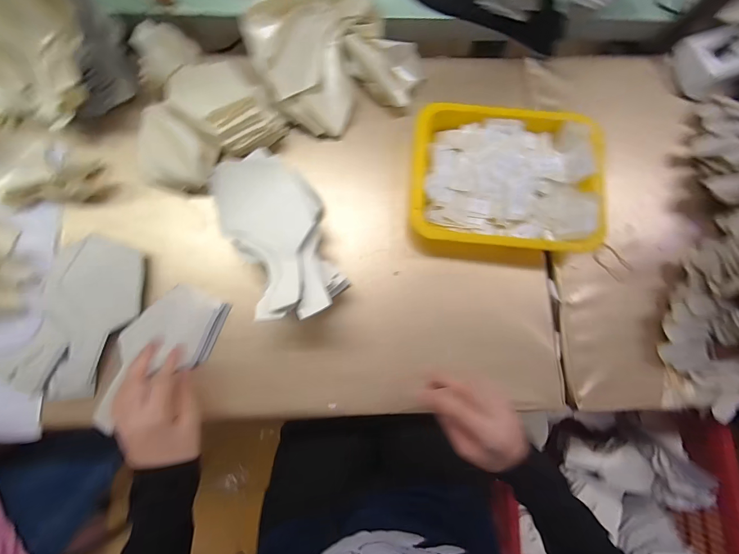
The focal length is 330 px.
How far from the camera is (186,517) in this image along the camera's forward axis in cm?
34.6

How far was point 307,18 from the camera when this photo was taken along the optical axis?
16.57 inches

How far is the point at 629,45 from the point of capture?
50.8 centimetres

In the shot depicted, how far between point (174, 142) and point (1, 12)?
237 millimetres

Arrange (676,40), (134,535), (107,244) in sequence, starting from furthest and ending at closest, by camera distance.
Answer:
(676,40)
(107,244)
(134,535)

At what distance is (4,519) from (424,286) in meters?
0.690

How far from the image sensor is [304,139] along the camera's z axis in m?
0.478

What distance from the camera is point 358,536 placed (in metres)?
0.340

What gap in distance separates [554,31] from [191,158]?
55.9 centimetres

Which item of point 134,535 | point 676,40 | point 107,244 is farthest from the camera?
point 676,40

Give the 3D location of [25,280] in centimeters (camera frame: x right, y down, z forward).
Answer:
(-43.9, 0.5, 41.9)

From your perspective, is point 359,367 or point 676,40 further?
point 676,40

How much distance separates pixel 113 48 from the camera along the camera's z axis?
1.508 feet

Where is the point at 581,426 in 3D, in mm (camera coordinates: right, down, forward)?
(465, 329, 722)

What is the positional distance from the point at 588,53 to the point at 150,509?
0.836 meters

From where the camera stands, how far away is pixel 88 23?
0.427 metres

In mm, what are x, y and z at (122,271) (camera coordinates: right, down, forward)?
(-314, -7, 419)

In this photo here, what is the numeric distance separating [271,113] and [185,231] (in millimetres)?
195

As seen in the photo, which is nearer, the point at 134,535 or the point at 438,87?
the point at 134,535

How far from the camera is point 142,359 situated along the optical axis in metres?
0.351

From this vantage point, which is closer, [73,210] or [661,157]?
[73,210]

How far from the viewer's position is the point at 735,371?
1.359 ft

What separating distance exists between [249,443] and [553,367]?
96.8 cm
